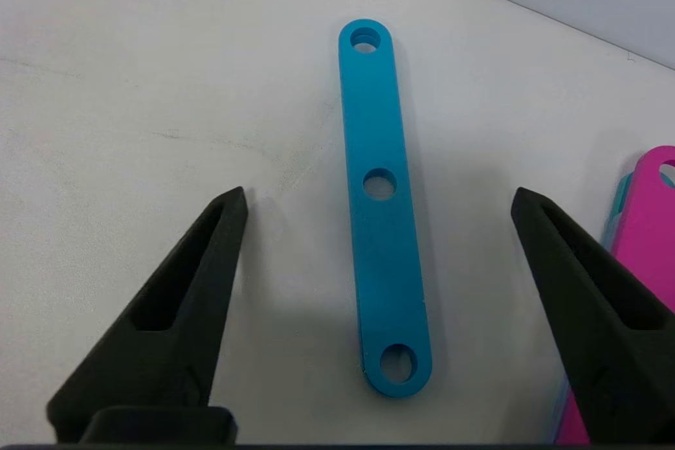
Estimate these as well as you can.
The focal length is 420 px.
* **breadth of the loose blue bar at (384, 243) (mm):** 18
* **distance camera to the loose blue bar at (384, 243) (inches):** 4.7
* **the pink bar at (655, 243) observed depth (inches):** 4.5
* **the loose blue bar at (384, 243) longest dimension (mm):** 116
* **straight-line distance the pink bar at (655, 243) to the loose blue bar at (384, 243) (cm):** 7.4
